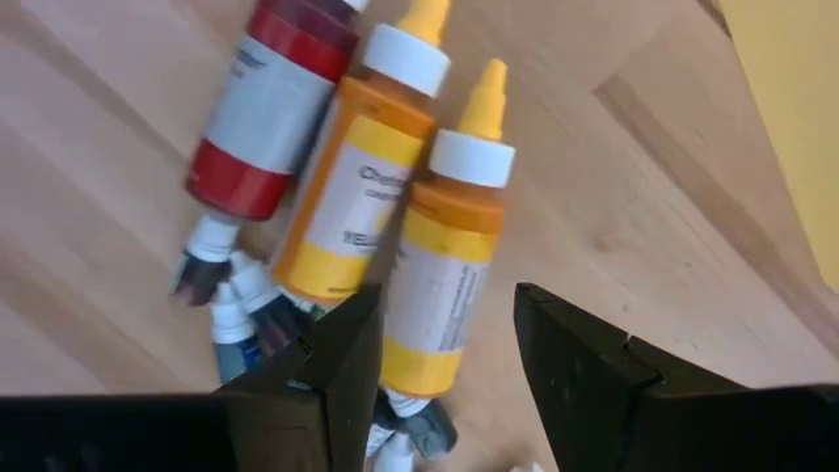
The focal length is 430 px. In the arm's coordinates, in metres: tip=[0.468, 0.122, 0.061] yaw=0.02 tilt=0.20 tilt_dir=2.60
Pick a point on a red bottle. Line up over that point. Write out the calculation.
Red bottle: at (302, 38)
Spot straight below the gripper: (466, 263)
Offset right in the picture ≈ -0.053 m
Offset up in the picture ≈ 0.071 m
Picture right, in the arm's axes = (cos(yaw), sin(yaw)) = (cos(0.02), sin(0.02)) = (1.000, 0.020)
Picture up, in the arm's axes = (-sin(yaw), cos(yaw)) = (-0.020, 1.000)
Move = offset right × picture right + offset up × picture up = -0.053 × (1.000, 0.020) + 0.071 × (-0.020, 1.000) = (-0.054, 0.070) m
Target = tip + move = (0.468, 0.122) + (-0.054, 0.070) = (0.414, 0.192) m
Distance to move = √((-0.054)² + 0.070²) = 0.088 m
Lined up before the move (within 0.02 m)? 0.088 ≥ 0.02, so no
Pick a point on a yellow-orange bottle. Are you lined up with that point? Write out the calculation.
Yellow-orange bottle: at (455, 207)
Spot straight below the gripper: (466, 263)
Offset right in the picture ≈ -0.004 m
Offset up in the picture ≈ 0.019 m
Picture right, in the arm's axes = (cos(yaw), sin(yaw)) = (cos(0.02), sin(0.02)) = (1.000, 0.020)
Picture up, in the arm's axes = (-sin(yaw), cos(yaw)) = (-0.020, 1.000)
Move = offset right × picture right + offset up × picture up = -0.004 × (1.000, 0.020) + 0.019 × (-0.020, 1.000) = (-0.004, 0.019) m
Target = tip + move = (0.468, 0.122) + (-0.004, 0.019) = (0.464, 0.141) m
Distance to move = √((-0.004)² + 0.019²) = 0.019 m
Lined up (within 0.02 m)? 0.019 < 0.02, so yes
